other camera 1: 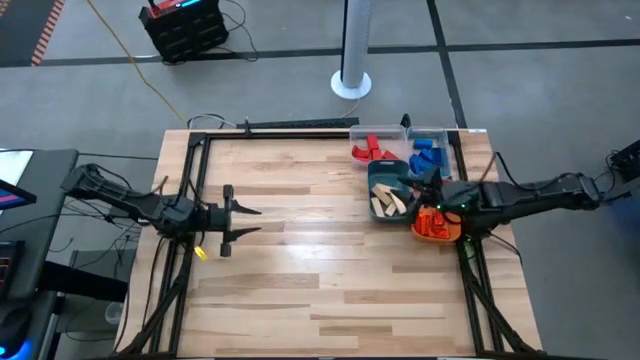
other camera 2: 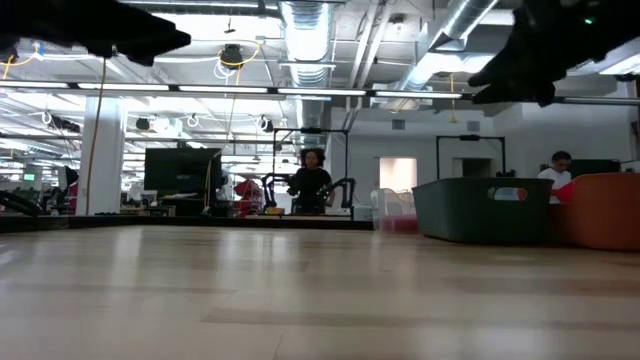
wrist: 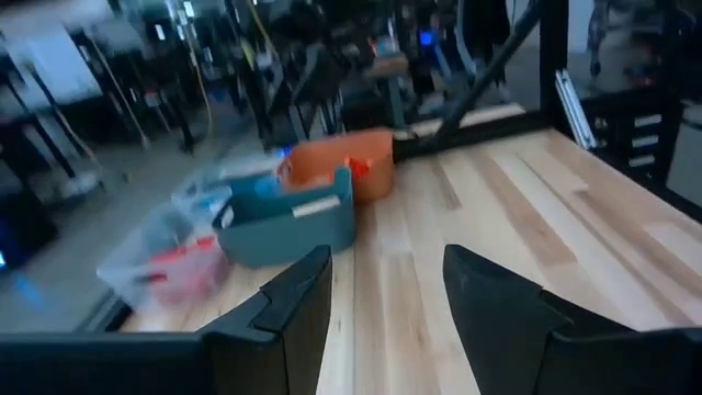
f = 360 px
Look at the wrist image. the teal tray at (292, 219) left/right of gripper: Left
